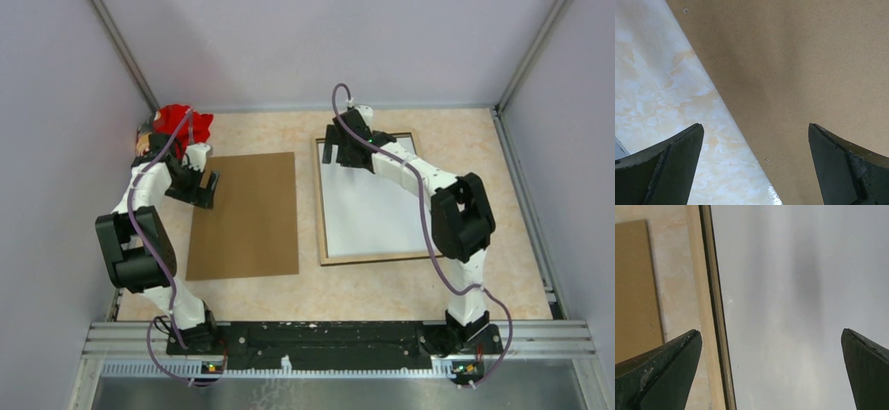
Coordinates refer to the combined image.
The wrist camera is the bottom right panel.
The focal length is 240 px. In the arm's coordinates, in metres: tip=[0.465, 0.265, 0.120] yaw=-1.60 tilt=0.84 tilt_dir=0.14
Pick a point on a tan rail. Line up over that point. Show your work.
Tan rail: at (701, 278)
Spot straight below the gripper: (789, 317)
Error right in the image: about -0.085 m
Error up in the image: about 0.039 m
Image right, in the arm's axes = (cos(yaw), sin(yaw)) = (cos(-1.60), sin(-1.60)) = (-0.029, -1.000)
Image up, in the arm's axes = (-sin(yaw), cos(yaw)) = (1.000, -0.029)
Move = error right * image right + error up * image up = -0.085 * (-0.029, -1.000) + 0.039 * (1.000, -0.029) = (0.041, 0.084) m
Goal = tip + move = (0.465, 0.265) + (0.041, 0.084) = (0.506, 0.349) m
Length of the move = sqrt(0.041^2 + 0.084^2) = 0.093 m
Lined up already (within 0.02 m)? 0.093 >= 0.02, so no
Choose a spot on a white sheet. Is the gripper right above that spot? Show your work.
White sheet: at (873, 267)
Spot straight below the gripper: (789, 317)
Error right in the image: about 0.081 m
Error up in the image: about 0.050 m
Image right, in the arm's axes = (cos(yaw), sin(yaw)) = (cos(-1.60), sin(-1.60)) = (-0.029, -1.000)
Image up, in the arm's axes = (-sin(yaw), cos(yaw)) = (1.000, -0.029)
Move = error right * image right + error up * image up = 0.081 * (-0.029, -1.000) + 0.050 * (1.000, -0.029) = (0.048, -0.082) m
Goal = tip + move = (0.465, 0.265) + (0.048, -0.082) = (0.513, 0.183) m
Length of the move = sqrt(0.048^2 + (-0.082)^2) = 0.095 m
Lined up (within 0.02 m)? 0.095 >= 0.02, so no
